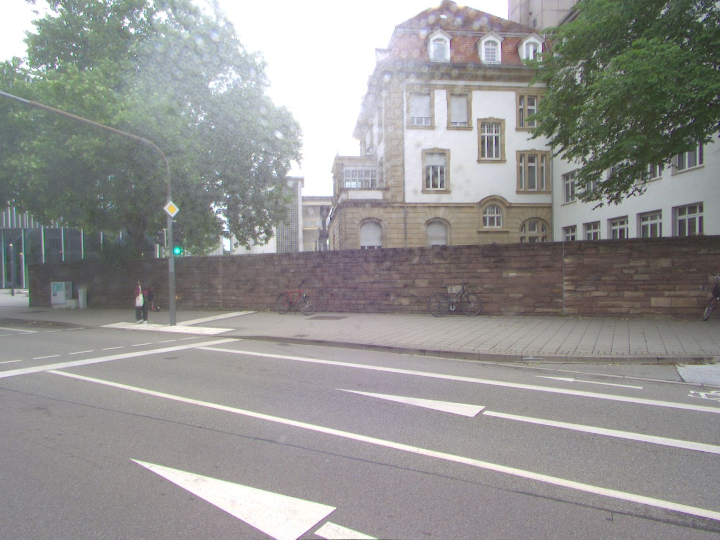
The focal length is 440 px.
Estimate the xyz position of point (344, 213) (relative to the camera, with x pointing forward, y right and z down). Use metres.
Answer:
(30.45, -1.09, -3.76)

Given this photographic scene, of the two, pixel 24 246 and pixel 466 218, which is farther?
pixel 24 246

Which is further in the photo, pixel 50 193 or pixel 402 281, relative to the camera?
pixel 50 193

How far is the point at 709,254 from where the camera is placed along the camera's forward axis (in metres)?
12.4

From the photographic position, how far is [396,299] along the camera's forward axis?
1565 centimetres

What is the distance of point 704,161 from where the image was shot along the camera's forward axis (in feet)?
65.8

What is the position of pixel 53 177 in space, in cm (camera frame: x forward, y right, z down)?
(1675, -1180, -344)

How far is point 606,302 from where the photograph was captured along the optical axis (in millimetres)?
13326

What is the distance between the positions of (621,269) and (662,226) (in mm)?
11861

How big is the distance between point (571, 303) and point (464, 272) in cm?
332

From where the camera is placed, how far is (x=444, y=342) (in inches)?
391

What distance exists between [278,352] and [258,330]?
3.54 m

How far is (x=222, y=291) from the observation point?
734 inches

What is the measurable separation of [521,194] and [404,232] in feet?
29.4

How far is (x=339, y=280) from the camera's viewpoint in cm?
1647

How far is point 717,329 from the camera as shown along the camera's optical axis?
11.0 metres

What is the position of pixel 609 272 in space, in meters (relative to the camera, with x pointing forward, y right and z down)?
(13.28, 7.39, 0.09)

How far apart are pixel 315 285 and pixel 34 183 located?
1270cm

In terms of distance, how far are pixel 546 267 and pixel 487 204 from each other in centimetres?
1854

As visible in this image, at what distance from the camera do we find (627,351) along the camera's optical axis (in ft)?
28.5

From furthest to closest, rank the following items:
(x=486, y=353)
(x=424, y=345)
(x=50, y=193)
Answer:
(x=50, y=193), (x=424, y=345), (x=486, y=353)

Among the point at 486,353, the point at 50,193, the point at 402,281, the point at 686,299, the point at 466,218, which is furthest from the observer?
the point at 466,218

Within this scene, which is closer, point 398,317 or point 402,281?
point 398,317
